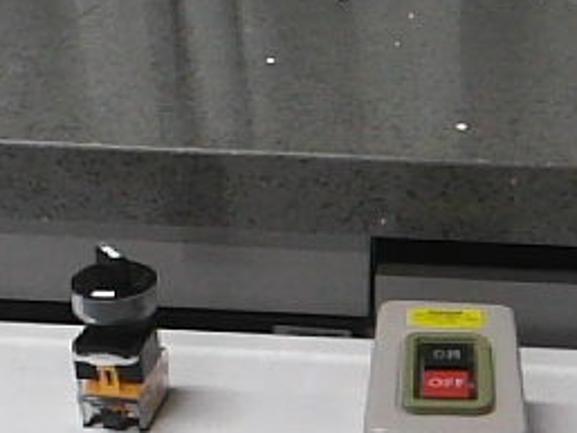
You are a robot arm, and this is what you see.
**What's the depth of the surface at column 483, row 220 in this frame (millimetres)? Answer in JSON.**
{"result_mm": 493}

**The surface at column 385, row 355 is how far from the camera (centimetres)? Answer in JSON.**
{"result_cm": 42.3}

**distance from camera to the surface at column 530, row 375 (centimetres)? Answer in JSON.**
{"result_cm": 49.8}

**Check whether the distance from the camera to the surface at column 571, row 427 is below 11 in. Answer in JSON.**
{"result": false}

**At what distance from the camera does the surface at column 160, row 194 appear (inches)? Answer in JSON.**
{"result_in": 20.2}

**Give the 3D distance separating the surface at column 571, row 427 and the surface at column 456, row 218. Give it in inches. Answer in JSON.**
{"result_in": 4.1}

